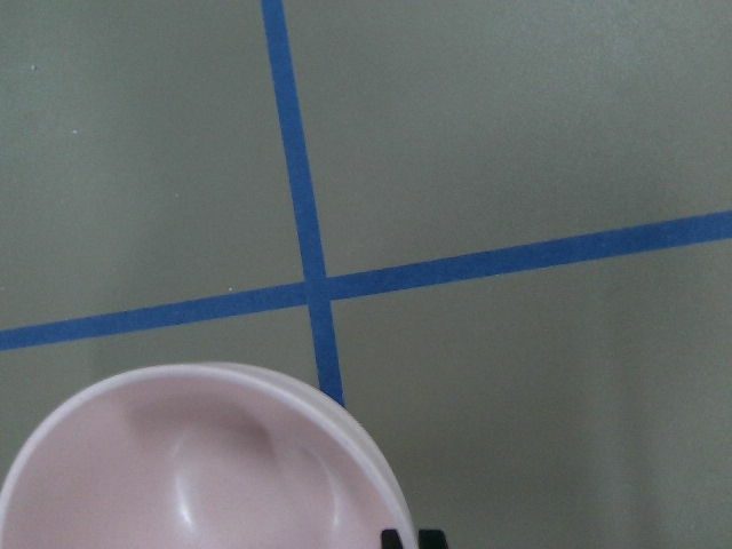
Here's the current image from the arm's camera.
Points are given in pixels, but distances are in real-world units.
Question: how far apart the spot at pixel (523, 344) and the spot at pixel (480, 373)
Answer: 2.0 cm

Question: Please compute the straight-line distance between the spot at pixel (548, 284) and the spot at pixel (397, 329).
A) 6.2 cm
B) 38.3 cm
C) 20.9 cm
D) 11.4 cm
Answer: A)

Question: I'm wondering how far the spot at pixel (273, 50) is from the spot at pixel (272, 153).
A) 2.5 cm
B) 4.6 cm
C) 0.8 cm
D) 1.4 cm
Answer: B)

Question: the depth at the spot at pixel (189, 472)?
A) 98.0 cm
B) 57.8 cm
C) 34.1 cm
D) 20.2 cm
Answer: D)

